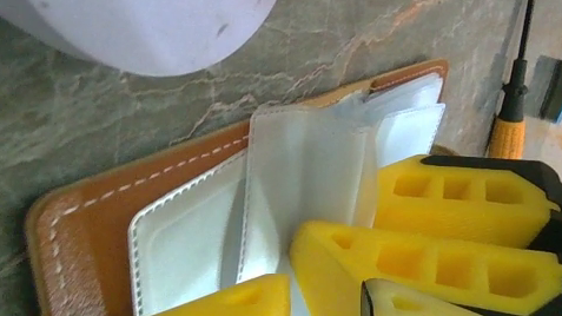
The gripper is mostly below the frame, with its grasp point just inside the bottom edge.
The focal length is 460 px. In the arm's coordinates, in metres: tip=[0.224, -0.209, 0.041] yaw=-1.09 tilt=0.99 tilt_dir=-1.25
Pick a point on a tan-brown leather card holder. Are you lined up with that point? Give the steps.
Tan-brown leather card holder: pixel (77, 225)
Where the gripper would land if it went straight down: (235, 253)
Gap right in the picture ≈ -0.027 m
Gap up in the picture ≈ 0.031 m
Picture right, in the arm's axes = (cos(yaw), sin(yaw)) = (cos(-1.09), sin(-1.09)) = (0.462, -0.887)
Picture up, in the arm's axes = (-sin(yaw), cos(yaw)) = (0.887, 0.462)
Move = gap right × picture right + gap up × picture up = -0.027 × (0.462, -0.887) + 0.031 × (0.887, 0.462) = (0.015, 0.038) m
Target = tip + move = (0.224, -0.209) + (0.015, 0.038) = (0.239, -0.171) m
Length of the move = √(0.015² + 0.038²) = 0.041 m
Lined up (within 0.02 m)? 0.041 ≥ 0.02, so no
